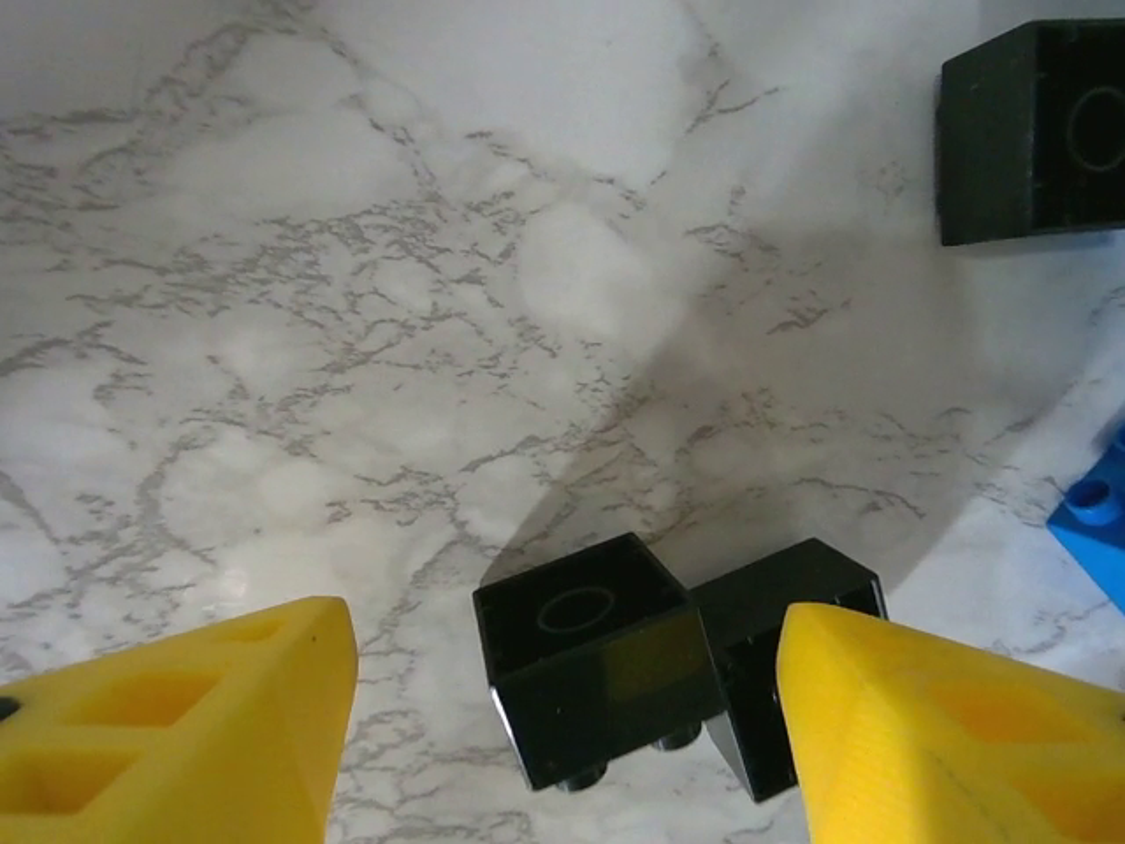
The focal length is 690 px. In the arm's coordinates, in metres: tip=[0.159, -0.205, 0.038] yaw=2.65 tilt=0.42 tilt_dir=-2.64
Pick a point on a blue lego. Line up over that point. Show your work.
Blue lego: pixel (1087, 523)
Going straight down, the gripper lands at: (556, 612)
Gap right in the picture ≈ 0.112 m
Gap up in the picture ≈ 0.002 m
Picture right, in the arm's axes = (cos(yaw), sin(yaw)) = (cos(2.65), sin(2.65)) = (-0.882, 0.472)
Picture up, in the arm's axes = (-sin(yaw), cos(yaw)) = (-0.472, -0.882)
Move = gap right * picture right + gap up * picture up = 0.112 * (-0.882, 0.472) + 0.002 * (-0.472, -0.882) = (-0.100, 0.051) m
Goal = tip + move = (0.159, -0.205) + (-0.100, 0.051) = (0.059, -0.154) m
Length of the move = sqrt((-0.100)^2 + 0.051^2) = 0.112 m
Lined up before the move (within 0.02 m)? 0.112 >= 0.02, so no
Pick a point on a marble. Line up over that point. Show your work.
Marble: pixel (408, 299)
Going straight down, the gripper lands at: (556, 612)
Gap right in the picture ≈ -0.020 m
Gap up in the picture ≈ 0.045 m
Picture right, in the arm's axes = (cos(yaw), sin(yaw)) = (cos(2.65), sin(2.65)) = (-0.882, 0.472)
Picture up, in the arm's axes = (-sin(yaw), cos(yaw)) = (-0.472, -0.882)
Move = gap right * picture right + gap up * picture up = -0.020 * (-0.882, 0.472) + 0.045 * (-0.472, -0.882) = (-0.004, -0.049) m
Goal = tip + move = (0.159, -0.205) + (-0.004, -0.049) = (0.155, -0.254) m
Length of the move = sqrt((-0.004)^2 + (-0.049)^2) = 0.049 m
Lined up before the move (within 0.02 m)? 0.049 >= 0.02, so no
